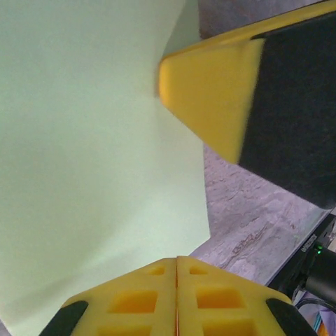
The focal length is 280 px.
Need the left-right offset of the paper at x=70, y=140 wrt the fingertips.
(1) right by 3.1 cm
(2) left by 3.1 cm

2

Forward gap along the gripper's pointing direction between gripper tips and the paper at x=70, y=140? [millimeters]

9 mm

